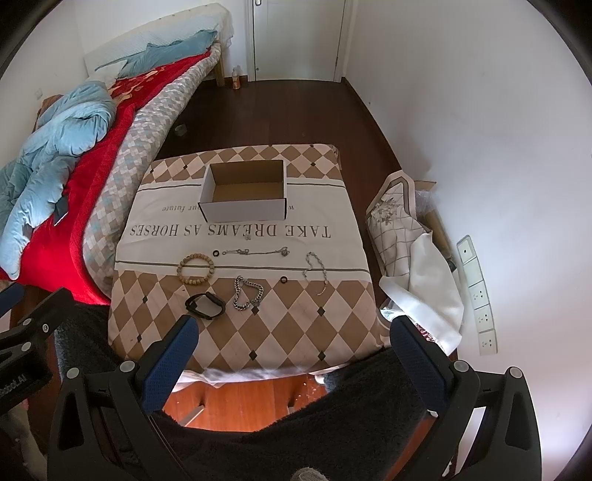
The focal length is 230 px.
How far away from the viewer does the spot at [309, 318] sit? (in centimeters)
It's roughly 40.4 centimeters from the lens.

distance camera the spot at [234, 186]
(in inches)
It's about 21.1 inches away.

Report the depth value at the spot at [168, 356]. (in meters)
Around 0.074 meters.

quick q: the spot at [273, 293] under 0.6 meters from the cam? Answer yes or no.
Yes

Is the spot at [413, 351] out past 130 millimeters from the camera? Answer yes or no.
No

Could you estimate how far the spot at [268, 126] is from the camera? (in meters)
1.394 meters.

